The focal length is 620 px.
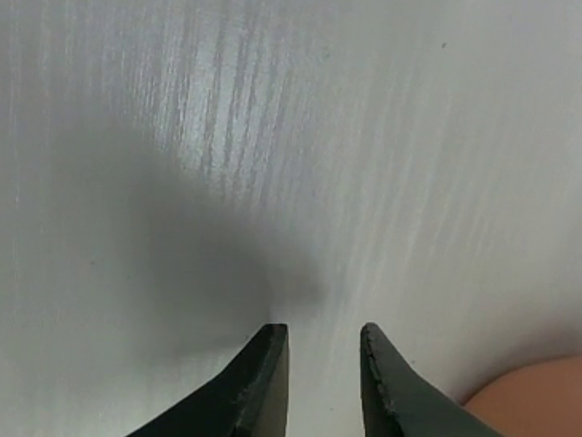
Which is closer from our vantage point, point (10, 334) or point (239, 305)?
point (10, 334)

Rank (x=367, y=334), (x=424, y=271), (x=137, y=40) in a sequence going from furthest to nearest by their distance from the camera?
1. (x=424, y=271)
2. (x=367, y=334)
3. (x=137, y=40)

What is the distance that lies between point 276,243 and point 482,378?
0.10 metres

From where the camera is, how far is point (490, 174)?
0.17 m

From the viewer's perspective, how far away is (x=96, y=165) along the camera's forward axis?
0.387ft

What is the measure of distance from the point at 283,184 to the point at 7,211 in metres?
0.06

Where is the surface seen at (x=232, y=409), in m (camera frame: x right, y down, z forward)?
(-0.009, 0.029, 0.093)

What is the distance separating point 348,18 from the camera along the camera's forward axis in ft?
0.42

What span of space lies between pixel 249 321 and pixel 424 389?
58 millimetres

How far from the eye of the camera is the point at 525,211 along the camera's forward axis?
17.8 cm

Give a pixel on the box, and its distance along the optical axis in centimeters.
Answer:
[579,394], 17.7 centimeters

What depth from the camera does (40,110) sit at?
0.362 ft

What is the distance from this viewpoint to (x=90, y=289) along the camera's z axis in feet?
0.42

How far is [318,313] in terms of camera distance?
15.7 centimetres

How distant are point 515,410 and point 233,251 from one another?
4.04 inches

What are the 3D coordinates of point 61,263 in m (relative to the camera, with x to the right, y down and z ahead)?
(-0.044, 0.009, 0.122)

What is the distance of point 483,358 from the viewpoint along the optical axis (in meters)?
0.20

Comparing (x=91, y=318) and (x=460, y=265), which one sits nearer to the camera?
(x=91, y=318)
